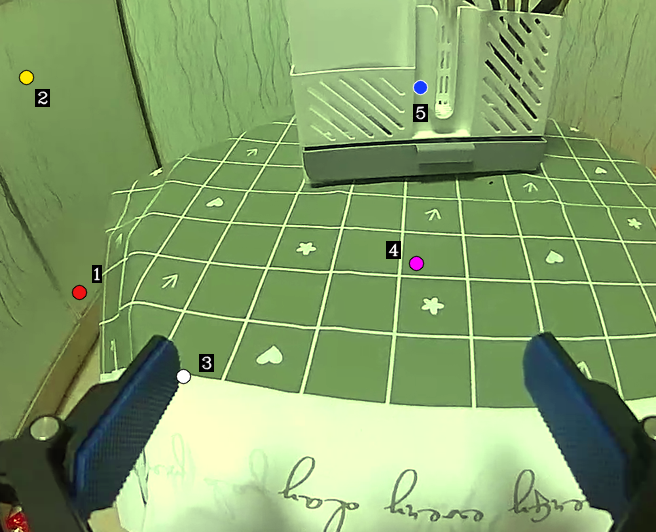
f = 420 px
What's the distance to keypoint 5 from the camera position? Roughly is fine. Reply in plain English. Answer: Approximately 325 millimeters.
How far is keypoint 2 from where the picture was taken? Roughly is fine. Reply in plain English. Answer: 533 millimeters from the camera.
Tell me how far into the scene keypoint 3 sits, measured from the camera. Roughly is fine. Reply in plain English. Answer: Maybe 244 millimeters.
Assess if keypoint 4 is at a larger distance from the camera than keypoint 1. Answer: No.
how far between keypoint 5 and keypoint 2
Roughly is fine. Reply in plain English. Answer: Straight line: 667 millimeters.
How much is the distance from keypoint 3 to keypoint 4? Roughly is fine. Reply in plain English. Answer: Around 178 millimeters.
